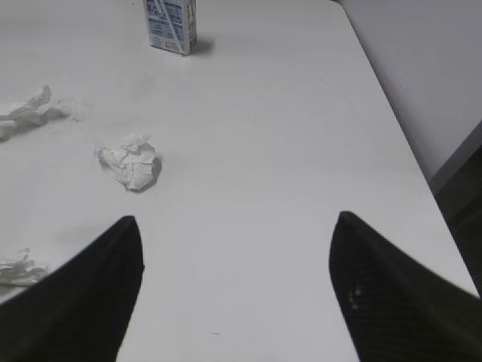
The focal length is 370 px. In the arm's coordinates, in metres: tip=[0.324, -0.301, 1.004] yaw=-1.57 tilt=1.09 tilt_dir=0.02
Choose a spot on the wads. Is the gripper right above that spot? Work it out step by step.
Wads: pixel (15, 268)
Where the gripper would land: below the picture
Error right in the picture ~ -0.187 m
Error up in the picture ~ 0.072 m
Picture right, in the arm's axes = (cos(yaw), sin(yaw)) = (cos(-1.57), sin(-1.57)) = (0.001, -1.000)
Picture up, in the arm's axes = (-sin(yaw), cos(yaw)) = (1.000, 0.001)
Move = error right * picture right + error up * picture up = -0.187 * (0.001, -1.000) + 0.072 * (1.000, 0.001) = (0.072, 0.187) m
New position = tip + move = (0.324, -0.301) + (0.072, 0.187) = (0.396, -0.114) m
Distance to move = sqrt(0.072**2 + 0.187**2) = 0.200 m
Lined up (within 0.02 m)? 0.200 >= 0.02, so no
